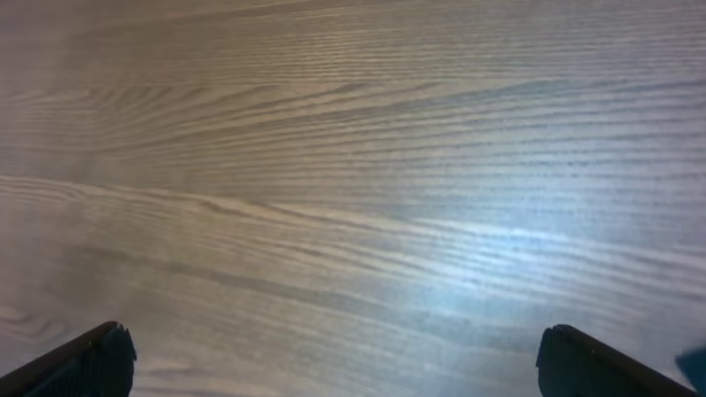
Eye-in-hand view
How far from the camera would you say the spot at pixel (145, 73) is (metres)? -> Approx. 0.51 m
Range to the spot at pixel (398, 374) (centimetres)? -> Approx. 34 cm
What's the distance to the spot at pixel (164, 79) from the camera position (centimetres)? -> Approx. 49 cm
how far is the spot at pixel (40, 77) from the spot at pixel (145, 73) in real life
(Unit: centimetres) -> Approx. 20 cm
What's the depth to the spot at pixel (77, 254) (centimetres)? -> Approx. 49 cm
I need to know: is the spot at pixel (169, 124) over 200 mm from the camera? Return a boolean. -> True
